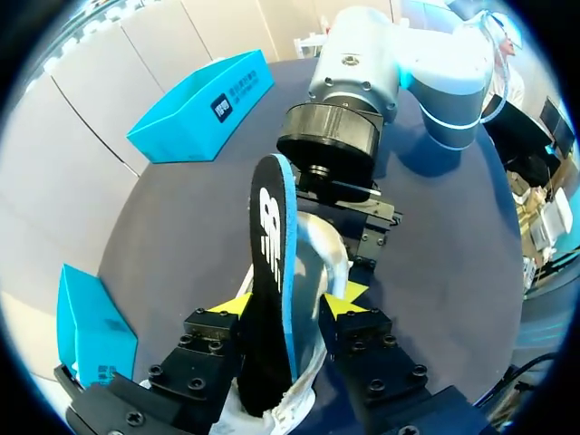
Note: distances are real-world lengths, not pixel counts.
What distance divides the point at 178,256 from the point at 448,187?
0.47 m

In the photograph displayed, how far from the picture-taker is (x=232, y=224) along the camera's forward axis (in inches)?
11.37

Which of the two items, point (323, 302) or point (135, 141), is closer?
point (323, 302)

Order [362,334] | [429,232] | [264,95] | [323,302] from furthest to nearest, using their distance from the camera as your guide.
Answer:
1. [264,95]
2. [429,232]
3. [323,302]
4. [362,334]

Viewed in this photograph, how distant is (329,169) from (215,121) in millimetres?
344

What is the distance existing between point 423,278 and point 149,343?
445 mm

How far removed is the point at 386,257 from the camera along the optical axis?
21.1 centimetres

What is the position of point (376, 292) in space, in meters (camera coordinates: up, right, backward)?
(-0.082, 0.103, -0.197)

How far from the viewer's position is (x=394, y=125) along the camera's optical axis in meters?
0.30

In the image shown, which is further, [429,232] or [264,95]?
[264,95]

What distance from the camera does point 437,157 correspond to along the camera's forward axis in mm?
251

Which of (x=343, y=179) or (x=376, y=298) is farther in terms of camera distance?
(x=376, y=298)

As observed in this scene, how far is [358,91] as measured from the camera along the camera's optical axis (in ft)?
0.43

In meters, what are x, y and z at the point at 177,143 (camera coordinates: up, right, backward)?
(0.172, -0.244, -0.344)

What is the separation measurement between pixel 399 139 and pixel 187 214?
42.1 centimetres

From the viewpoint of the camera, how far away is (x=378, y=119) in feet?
0.42

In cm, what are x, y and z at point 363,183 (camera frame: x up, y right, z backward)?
(3.1, 6.2, -14.7)

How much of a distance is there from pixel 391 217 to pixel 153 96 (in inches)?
79.62

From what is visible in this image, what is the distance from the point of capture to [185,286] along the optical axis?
0.853 feet

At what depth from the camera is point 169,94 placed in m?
0.44

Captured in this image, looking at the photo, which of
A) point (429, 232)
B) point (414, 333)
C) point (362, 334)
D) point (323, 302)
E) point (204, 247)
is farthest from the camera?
point (204, 247)

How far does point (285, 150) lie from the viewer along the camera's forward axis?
119 millimetres

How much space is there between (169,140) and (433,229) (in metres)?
0.51
